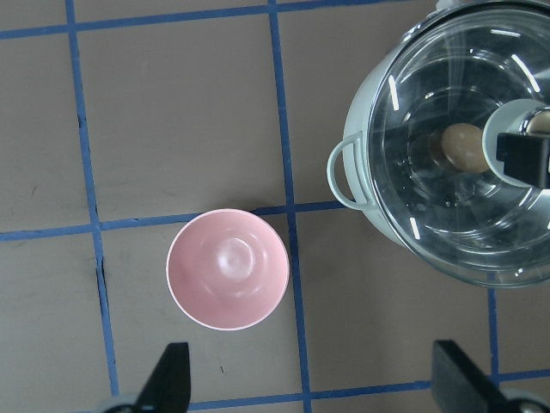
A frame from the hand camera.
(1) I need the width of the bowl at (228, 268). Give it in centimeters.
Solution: That'd be about 13.4cm.
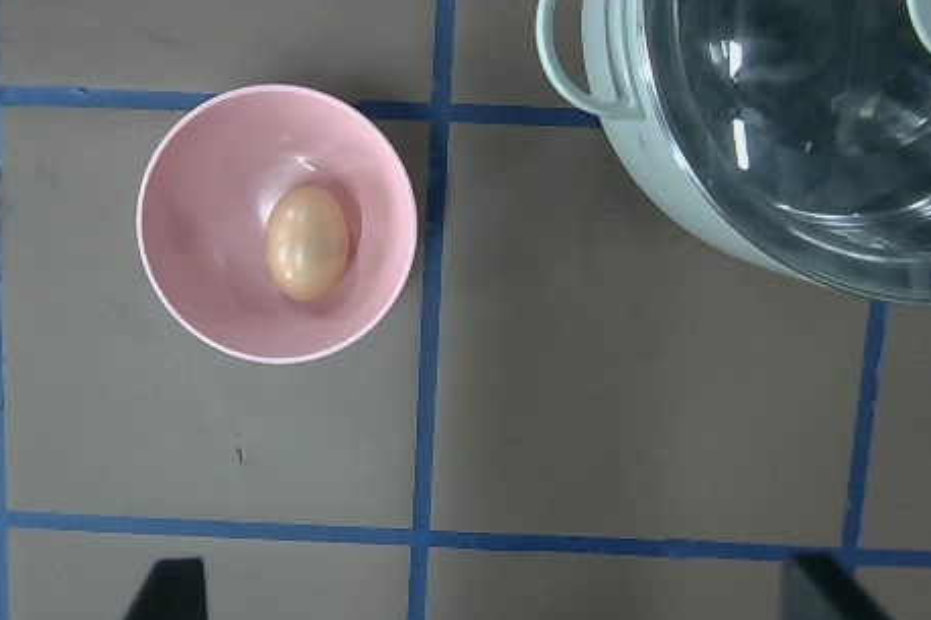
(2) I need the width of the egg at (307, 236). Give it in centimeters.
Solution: That'd be about 4.4cm.
